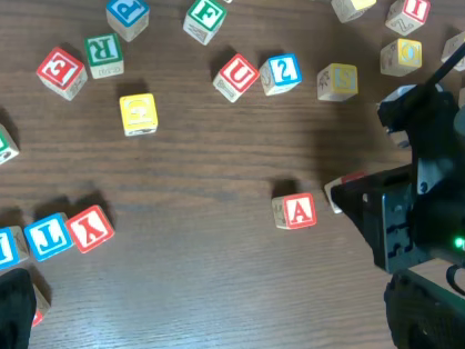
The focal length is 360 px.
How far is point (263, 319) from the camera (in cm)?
35.0
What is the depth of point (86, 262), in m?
0.325
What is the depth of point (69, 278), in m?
0.320
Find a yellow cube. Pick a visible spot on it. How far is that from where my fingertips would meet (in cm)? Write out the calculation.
Where the fingertips would meet: pixel (203, 290), depth ~ 9.5 cm
Yellow cube: pixel (139, 111), depth ~ 32.1 cm
Ahead = object depth - fingertip depth = 32.1 - 9.5 = 22.6 cm
Right of the fingertips ~ -5.9 cm
Down from the fingertips ~ -7.9 cm
Total distance = sqrt(ahead**2 + right**2 + down**2) = sqrt(22.6**2 + (-5.9)**2 + (-7.9)**2) = 24.7 cm
